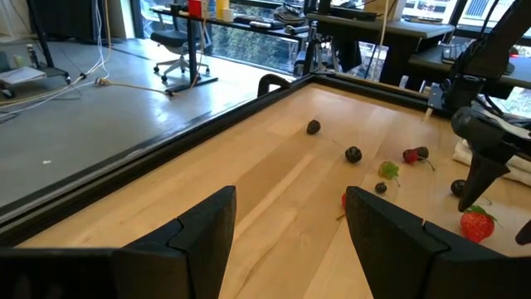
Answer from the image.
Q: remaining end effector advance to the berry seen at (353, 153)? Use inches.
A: 11.4 in.
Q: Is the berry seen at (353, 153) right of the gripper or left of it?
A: Right.
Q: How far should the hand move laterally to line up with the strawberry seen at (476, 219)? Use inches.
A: 8.8 in to the right.
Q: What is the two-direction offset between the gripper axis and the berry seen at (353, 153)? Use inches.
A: 4.7 in to the right, then 3.4 in down.
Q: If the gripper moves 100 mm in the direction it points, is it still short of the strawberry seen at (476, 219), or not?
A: Yes.
